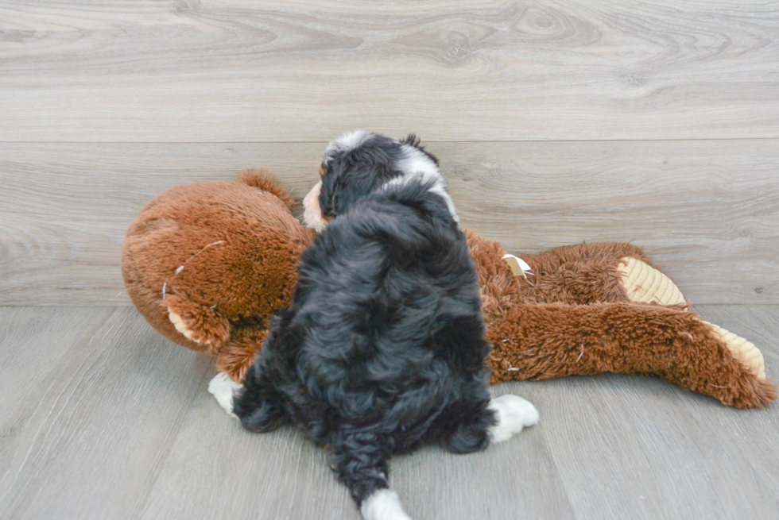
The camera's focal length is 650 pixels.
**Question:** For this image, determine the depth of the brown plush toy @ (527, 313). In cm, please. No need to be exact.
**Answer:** 58 centimeters

